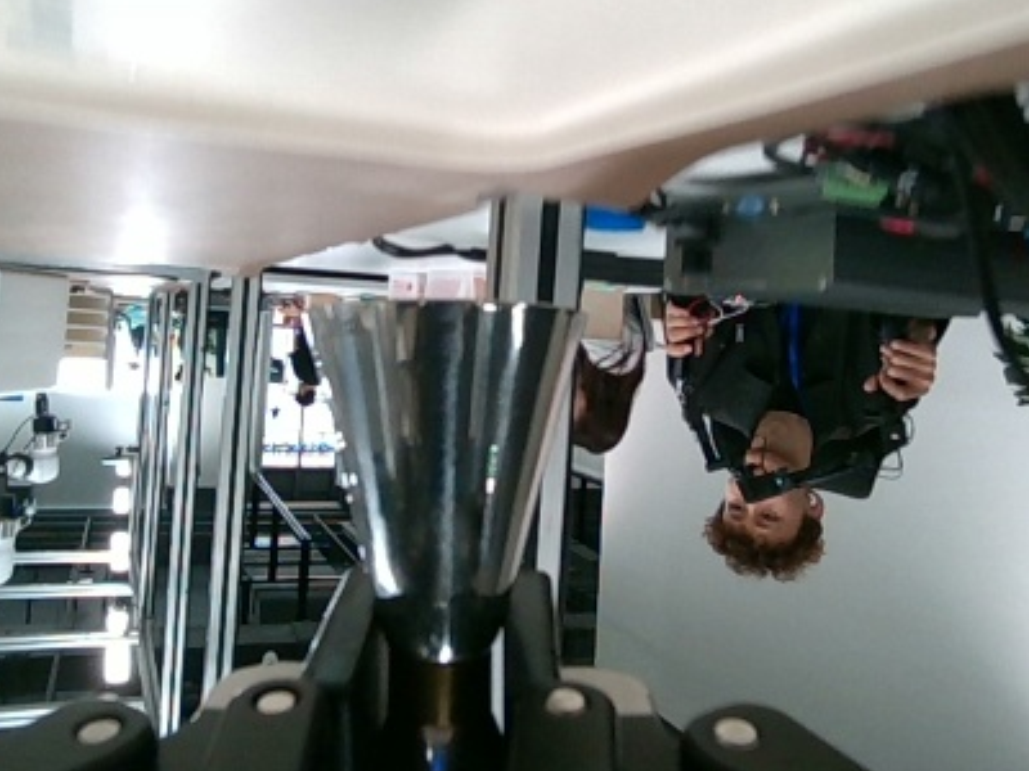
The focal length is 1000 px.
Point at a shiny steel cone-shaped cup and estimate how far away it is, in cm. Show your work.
Location: (451, 391)
Opposite edges: (436, 661), (444, 304)
Apparent size = √((444 - 436)² + (661 - 304)²) = 357 px
Physical size ≈ 4.8 cm
Depth = focal length × physical size / apparent size = 1000 × 4.8 / 357 = 13.4 cm
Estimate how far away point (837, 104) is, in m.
0.26
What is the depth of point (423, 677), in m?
0.13
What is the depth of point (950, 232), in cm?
50.3
